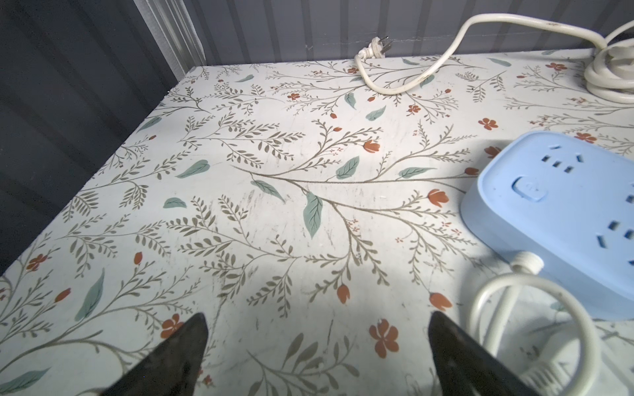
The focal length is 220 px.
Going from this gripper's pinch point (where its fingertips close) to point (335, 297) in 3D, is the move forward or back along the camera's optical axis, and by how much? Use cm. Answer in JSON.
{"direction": "forward", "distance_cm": 4.6}

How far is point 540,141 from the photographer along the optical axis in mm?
157

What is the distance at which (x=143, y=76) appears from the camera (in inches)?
12.86

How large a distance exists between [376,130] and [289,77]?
15.9cm

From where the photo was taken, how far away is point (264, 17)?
1.130 feet

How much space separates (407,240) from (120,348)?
0.634ft

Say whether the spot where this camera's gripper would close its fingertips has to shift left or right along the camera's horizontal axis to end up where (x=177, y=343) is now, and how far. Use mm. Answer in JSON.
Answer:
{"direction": "left", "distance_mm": 47}

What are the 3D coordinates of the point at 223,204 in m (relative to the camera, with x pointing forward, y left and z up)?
(0.191, 0.081, -0.005)

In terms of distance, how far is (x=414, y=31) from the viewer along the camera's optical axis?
33.3 cm

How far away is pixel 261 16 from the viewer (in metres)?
0.34

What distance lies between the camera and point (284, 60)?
1.276 ft

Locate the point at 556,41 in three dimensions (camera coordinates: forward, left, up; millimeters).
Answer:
(318, -343, 211)

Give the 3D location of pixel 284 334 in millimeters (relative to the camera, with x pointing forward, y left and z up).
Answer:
(131, 20, -75)

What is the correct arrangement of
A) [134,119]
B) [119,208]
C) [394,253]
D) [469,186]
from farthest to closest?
[134,119] → [119,208] → [469,186] → [394,253]

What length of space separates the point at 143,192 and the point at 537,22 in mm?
420

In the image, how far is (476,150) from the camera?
0.20m

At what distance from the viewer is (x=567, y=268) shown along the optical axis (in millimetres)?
113

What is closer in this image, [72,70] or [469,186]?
[469,186]

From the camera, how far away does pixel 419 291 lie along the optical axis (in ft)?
0.45

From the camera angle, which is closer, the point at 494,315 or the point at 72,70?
the point at 494,315

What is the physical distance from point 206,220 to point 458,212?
0.20 meters

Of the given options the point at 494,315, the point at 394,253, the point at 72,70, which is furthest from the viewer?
the point at 72,70

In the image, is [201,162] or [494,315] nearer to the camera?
[494,315]

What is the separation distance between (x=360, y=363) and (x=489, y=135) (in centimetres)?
21.5

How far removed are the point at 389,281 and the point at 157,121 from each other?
12.34 inches

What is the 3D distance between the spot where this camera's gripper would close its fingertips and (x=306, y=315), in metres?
0.04

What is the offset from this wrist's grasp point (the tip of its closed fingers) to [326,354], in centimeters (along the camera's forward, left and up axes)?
(2.9, -0.6, -3.0)
